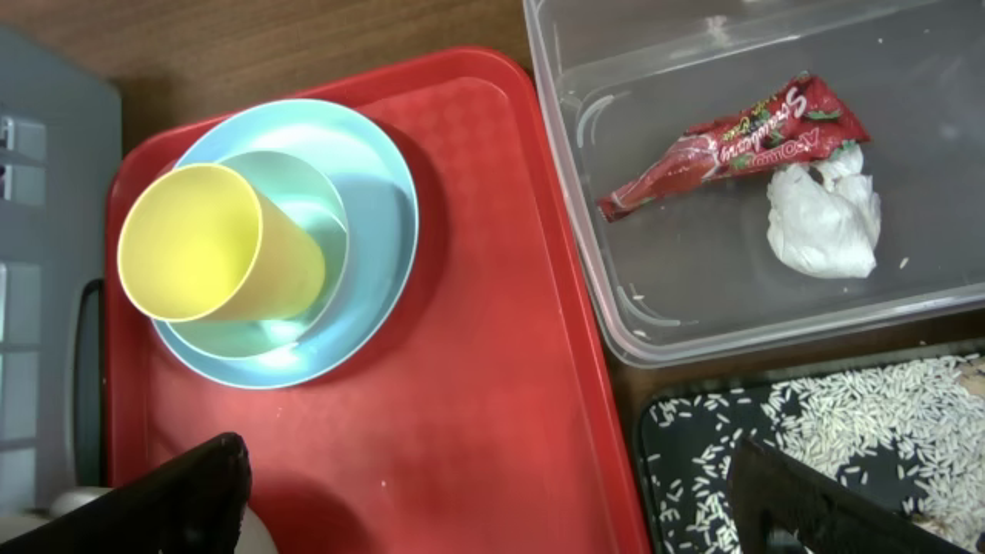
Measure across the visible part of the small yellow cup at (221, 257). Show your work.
Physical size ≈ 7.1 cm
Edges: (221, 165), (221, 320)
Size in the image = 320 − 165 = 155 px
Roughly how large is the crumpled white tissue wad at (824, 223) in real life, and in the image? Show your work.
Physical size ≈ 6.0 cm
Edges: (824, 160), (824, 277)
Size in the image = 277 − 160 = 117 px
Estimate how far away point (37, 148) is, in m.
0.301
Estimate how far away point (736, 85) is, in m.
0.292
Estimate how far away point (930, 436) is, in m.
0.236
